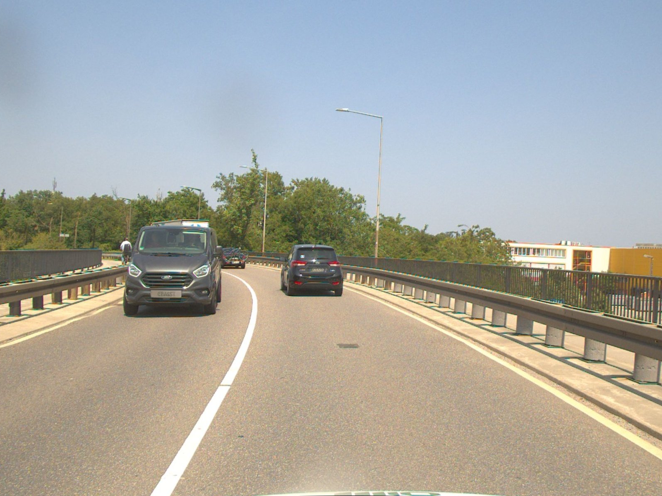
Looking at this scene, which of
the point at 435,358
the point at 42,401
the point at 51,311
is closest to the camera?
the point at 42,401

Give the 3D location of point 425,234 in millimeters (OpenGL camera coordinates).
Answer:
(10778, 1503, -75385)

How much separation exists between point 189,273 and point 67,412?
9.23 metres

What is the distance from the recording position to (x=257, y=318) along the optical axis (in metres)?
14.6

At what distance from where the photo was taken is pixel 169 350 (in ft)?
33.2

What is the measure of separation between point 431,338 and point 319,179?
64.4 meters

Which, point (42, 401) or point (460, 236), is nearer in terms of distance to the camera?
point (42, 401)

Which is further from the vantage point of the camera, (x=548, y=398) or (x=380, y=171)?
(x=380, y=171)

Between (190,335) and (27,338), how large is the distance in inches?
103

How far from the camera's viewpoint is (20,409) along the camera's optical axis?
254 inches

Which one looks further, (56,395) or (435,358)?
(435,358)

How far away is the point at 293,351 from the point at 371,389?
9.39 feet

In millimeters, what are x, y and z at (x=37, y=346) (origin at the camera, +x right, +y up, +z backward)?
(-4602, -1476, -10637)

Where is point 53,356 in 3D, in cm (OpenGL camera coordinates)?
(-391, -146, -957)

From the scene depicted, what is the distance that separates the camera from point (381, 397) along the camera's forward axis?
6.95 m

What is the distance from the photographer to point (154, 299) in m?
15.3

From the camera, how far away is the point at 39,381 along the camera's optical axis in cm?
777

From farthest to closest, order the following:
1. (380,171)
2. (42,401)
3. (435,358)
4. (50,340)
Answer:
(380,171) > (50,340) > (435,358) > (42,401)

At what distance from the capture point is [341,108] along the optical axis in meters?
36.2

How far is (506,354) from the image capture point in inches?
377

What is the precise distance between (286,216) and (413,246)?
1460 centimetres

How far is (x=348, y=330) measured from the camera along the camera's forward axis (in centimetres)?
1246

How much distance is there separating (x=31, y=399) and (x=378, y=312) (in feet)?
32.5
